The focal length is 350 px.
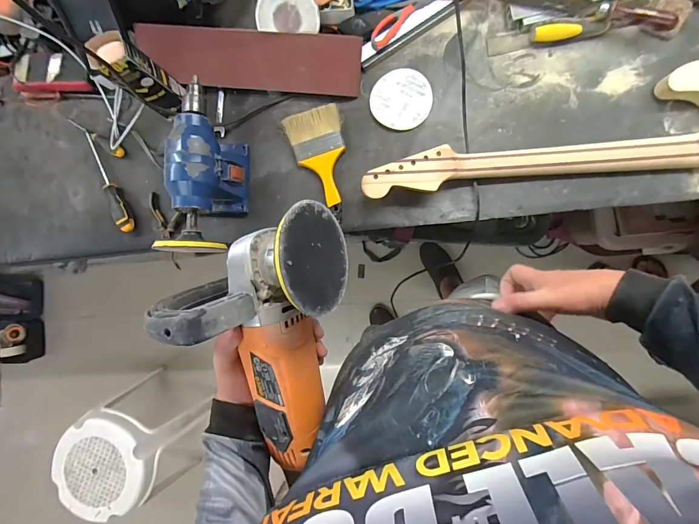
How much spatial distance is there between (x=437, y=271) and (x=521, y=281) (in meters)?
0.87

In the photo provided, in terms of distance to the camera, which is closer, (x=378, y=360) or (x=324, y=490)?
(x=324, y=490)

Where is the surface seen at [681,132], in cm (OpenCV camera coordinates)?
(56.9, -22.2, 60.8)

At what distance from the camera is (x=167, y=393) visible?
1.57 metres

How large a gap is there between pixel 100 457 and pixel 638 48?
67.35 inches

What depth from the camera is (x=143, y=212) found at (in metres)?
0.77

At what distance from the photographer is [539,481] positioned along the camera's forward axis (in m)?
0.18

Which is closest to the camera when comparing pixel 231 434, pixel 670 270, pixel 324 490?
pixel 324 490

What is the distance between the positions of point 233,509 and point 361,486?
0.25m

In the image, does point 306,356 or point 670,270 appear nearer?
point 306,356

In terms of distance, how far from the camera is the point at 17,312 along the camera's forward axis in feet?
5.71

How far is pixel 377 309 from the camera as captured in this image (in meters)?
1.40

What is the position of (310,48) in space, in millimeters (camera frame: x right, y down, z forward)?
(-72, -394, 654)

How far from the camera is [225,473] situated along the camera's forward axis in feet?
1.30

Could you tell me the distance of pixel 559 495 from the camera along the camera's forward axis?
0.557ft

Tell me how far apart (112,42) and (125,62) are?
0.03m

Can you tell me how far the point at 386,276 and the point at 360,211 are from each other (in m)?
0.79

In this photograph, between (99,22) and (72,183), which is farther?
(72,183)

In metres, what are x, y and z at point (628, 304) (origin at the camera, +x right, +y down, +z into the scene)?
(0.298, 0.046, 0.379)

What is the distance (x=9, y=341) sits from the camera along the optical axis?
5.576 ft

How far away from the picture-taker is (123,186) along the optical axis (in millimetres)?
775

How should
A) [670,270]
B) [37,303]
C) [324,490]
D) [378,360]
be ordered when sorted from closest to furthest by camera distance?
1. [324,490]
2. [378,360]
3. [670,270]
4. [37,303]

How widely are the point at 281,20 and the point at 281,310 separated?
0.58m
